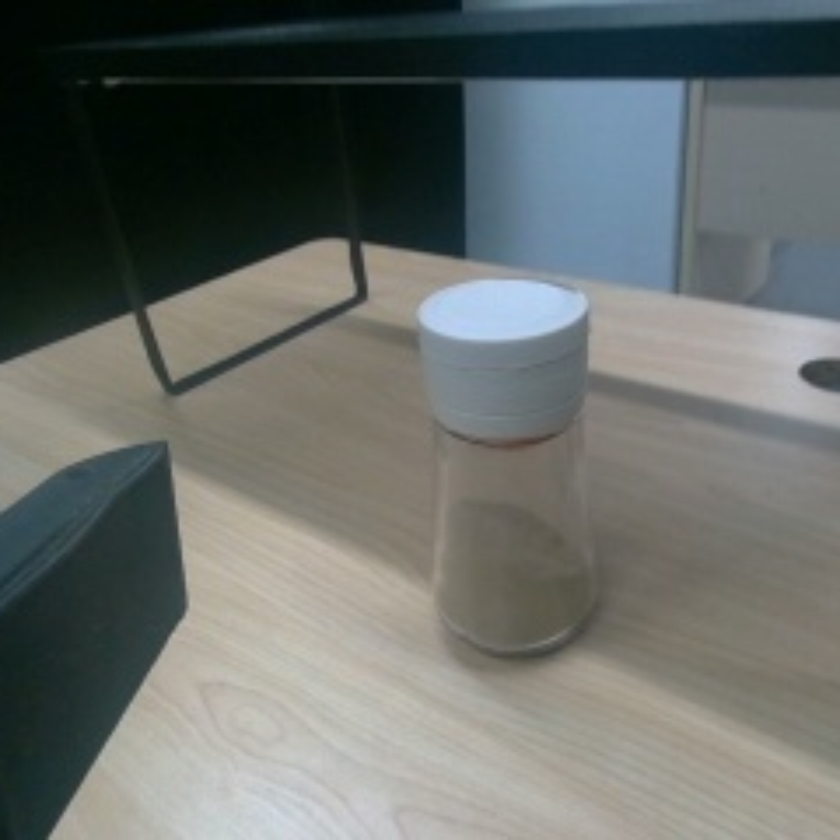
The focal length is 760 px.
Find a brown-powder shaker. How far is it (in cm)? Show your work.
Pixel: (512, 474)
Opposite edges: (503, 280), (512, 655)
Size in the image = sqrt((512 - 503)**2 + (655 - 280)**2) = 375 px
True size ~ 15.9 cm
Distance from the camera = focal length * true size / size in the image = 760 * 15.9 / 375 = 32.2 cm
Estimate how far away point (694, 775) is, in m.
0.28
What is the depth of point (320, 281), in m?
0.78
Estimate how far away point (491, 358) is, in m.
0.27
